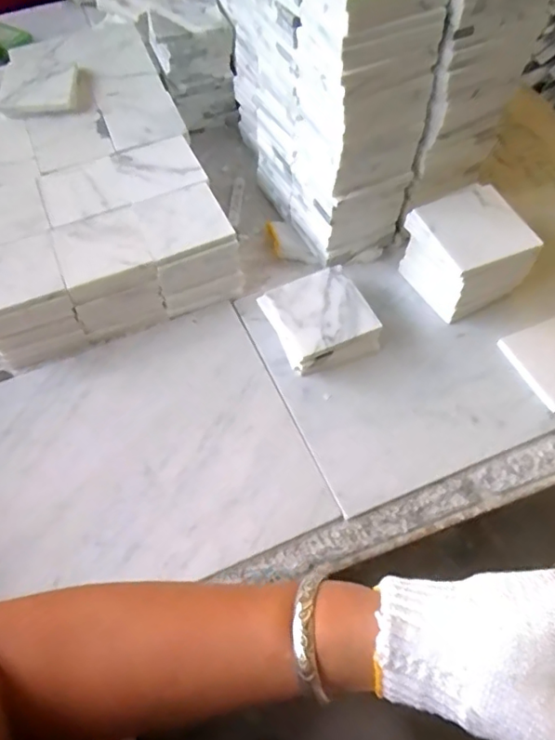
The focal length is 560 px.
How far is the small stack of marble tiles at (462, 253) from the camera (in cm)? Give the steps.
Edges: (415, 291), (510, 206)
Actual size ≈ 15.0 cm
Size in pixels = √((510 − 415)² + (291 − 206)²) = 127 px
Distance from the camera = focal length × actual size ÷ size in pixels = 560 × 15.0 ÷ 127 = 66.1 cm
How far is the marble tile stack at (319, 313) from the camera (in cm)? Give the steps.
Edges: (279, 340), (369, 305)
Actual size ≈ 11.5 cm
Size in pixels = √((369 − 279)² + (340 − 305)²) = 97 px
Distance from the camera = focal length × actual size ÷ size in pixels = 560 × 11.5 ÷ 97 = 66.4 cm
